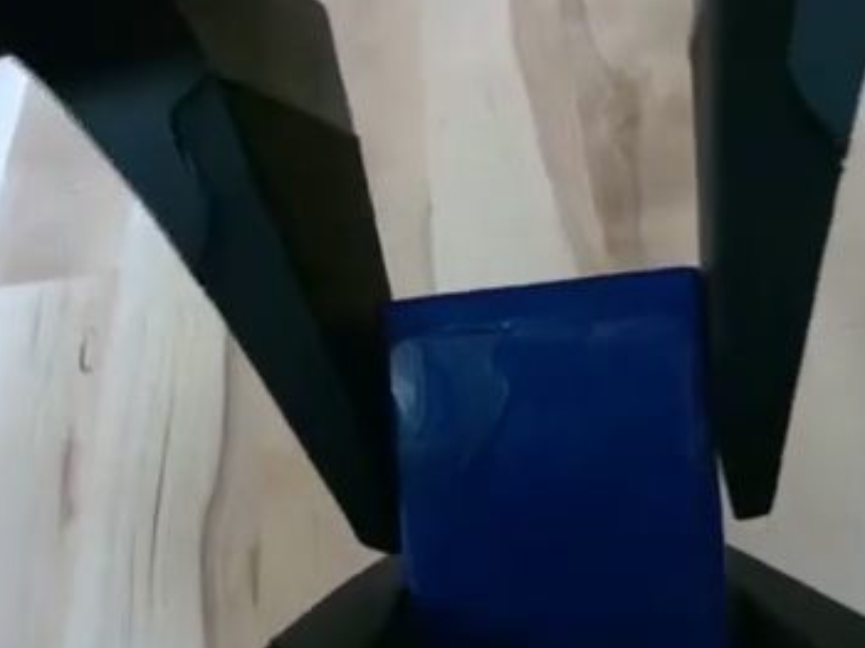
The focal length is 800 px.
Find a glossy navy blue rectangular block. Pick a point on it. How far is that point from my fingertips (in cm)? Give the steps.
Where the fingertips would meet: at (570, 573), depth: about 11.0 cm
Glossy navy blue rectangular block: at (564, 545), depth: about 8.1 cm
Forward = object depth - fingertip depth = 8.1 - 11.0 = -2.9 cm
Right of the fingertips: about -0.3 cm
Down from the fingertips: about -0.8 cm
Straight-line distance = sqrt(forward^2 + right^2 + down^2) = sqrt((-2.9)^2 + (-0.3)^2 + (-0.8)^2) = 3.0 cm
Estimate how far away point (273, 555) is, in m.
0.178
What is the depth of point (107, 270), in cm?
22.1
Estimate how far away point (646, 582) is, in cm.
8.0
